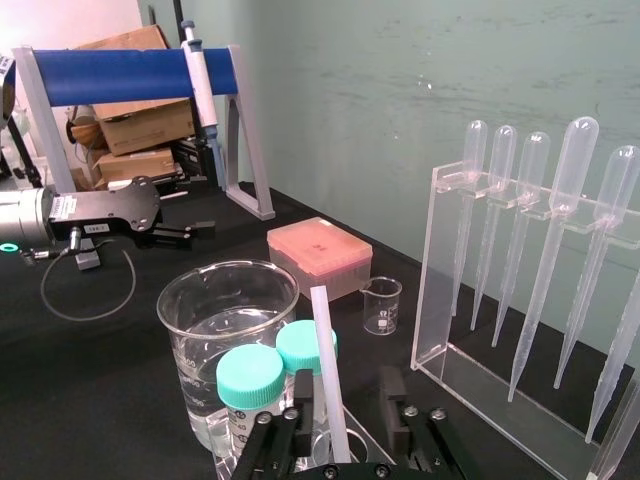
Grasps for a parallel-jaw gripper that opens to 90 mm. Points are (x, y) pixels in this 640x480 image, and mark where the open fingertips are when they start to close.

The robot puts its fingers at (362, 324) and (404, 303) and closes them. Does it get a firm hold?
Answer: Yes

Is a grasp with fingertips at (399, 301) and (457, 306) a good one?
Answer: No

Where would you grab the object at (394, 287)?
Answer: [[351, 307], [409, 312]]

